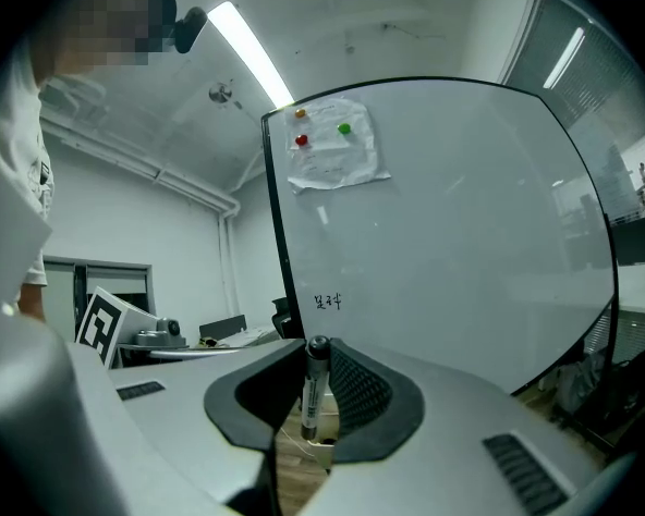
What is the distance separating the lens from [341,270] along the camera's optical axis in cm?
29.5

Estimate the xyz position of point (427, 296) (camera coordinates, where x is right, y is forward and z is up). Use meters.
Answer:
(0.185, 0.256, -0.068)

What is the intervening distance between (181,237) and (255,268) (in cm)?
116.0

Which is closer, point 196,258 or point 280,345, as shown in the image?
point 280,345

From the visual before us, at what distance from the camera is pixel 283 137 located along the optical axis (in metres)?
0.359

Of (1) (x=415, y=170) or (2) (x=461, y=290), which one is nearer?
(2) (x=461, y=290)

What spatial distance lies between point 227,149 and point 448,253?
3.055 metres

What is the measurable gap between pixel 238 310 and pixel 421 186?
9.057 ft

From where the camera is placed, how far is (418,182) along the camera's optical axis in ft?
0.909

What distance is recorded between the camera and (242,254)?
256.6 centimetres

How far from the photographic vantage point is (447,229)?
0.258 metres

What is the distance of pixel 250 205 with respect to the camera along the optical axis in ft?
8.684

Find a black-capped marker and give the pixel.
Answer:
(313, 393)

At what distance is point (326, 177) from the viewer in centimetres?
31.9

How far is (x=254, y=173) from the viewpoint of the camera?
2471 mm

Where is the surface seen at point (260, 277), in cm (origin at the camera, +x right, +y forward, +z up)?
(-94.8, 243.2, -29.3)

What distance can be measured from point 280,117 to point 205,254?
2407 millimetres

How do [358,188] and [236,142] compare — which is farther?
[236,142]
